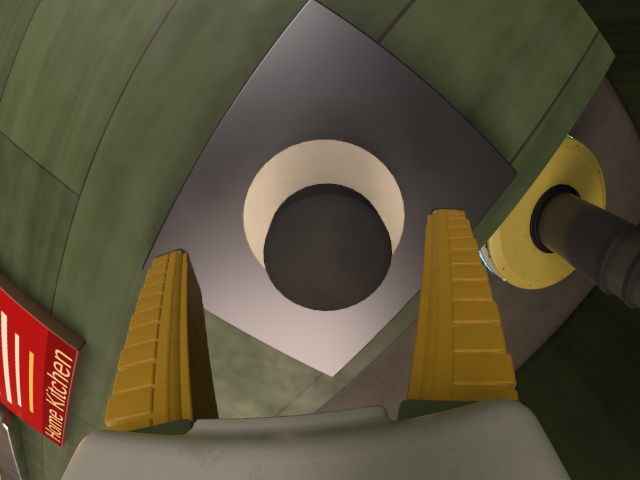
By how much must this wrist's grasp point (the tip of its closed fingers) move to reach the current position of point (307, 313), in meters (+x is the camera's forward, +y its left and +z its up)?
(0.072, 0.003, -0.047)

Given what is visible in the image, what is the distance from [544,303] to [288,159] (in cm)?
141.8

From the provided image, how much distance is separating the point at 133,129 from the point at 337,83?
0.475 feet

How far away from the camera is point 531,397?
1157 millimetres

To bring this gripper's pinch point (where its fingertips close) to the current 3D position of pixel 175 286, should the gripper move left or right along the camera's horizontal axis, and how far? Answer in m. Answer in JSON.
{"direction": "left", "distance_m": 0.052}

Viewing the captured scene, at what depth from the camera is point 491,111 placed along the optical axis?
0.664 feet

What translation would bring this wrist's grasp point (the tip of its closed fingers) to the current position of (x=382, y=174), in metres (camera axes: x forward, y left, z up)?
(0.032, -0.044, 0.047)

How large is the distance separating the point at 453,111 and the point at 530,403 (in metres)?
1.51

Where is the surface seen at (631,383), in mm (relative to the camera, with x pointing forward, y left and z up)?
(770, -1166, -537)

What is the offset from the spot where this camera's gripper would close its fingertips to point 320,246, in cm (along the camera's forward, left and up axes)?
(-1.2, -0.6, 0.4)

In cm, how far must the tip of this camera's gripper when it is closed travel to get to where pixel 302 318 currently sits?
9.0

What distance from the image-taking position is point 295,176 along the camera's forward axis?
19.9 cm

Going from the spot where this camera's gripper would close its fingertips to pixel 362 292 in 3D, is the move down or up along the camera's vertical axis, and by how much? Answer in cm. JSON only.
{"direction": "down", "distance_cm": 2.0}

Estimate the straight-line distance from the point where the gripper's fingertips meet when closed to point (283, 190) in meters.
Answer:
0.05

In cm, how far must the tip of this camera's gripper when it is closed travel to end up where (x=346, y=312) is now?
9.0

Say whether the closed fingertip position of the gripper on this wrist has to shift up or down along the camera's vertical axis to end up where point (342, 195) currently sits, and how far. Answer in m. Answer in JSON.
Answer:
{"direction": "up", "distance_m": 0.027}

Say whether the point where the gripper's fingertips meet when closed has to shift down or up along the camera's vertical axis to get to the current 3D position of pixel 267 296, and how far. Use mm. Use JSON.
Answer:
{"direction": "down", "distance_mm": 34}

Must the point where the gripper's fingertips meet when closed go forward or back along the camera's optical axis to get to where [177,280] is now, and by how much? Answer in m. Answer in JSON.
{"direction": "back", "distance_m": 0.039}

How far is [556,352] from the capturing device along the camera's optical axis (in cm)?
117.5

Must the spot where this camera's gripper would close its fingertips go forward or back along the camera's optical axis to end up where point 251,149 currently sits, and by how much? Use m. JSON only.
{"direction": "forward", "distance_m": 0.026}
